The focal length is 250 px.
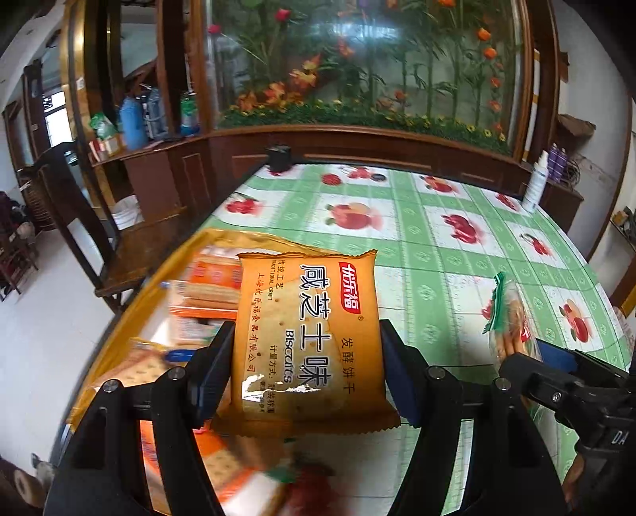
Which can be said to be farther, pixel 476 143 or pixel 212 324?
pixel 476 143

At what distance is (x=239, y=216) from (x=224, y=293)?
0.767 feet

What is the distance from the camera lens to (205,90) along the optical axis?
1022 millimetres

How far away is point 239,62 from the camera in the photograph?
95.0 centimetres

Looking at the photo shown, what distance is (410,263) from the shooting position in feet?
1.002

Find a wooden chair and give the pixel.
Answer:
(92,222)

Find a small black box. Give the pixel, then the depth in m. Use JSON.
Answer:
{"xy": [278, 157], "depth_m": 0.531}

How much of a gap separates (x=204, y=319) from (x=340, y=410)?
0.143 metres

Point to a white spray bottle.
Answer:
(535,181)

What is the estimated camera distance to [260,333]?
0.106 metres

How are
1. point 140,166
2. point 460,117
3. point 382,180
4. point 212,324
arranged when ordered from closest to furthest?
1. point 212,324
2. point 382,180
3. point 460,117
4. point 140,166

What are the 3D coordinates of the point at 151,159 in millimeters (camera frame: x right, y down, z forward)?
(-893, -582, 1125)

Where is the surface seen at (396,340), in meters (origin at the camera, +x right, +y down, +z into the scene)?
(0.040, 0.035, 0.098)

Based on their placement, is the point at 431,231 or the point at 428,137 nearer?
the point at 431,231

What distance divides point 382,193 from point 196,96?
1201mm

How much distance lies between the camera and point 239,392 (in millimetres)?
90

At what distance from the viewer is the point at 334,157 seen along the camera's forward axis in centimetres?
117.3

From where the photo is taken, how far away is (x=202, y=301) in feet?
0.617

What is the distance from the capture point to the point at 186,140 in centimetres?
113.0

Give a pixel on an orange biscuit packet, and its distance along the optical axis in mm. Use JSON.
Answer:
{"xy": [308, 341], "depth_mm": 102}

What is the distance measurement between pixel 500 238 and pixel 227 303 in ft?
1.499
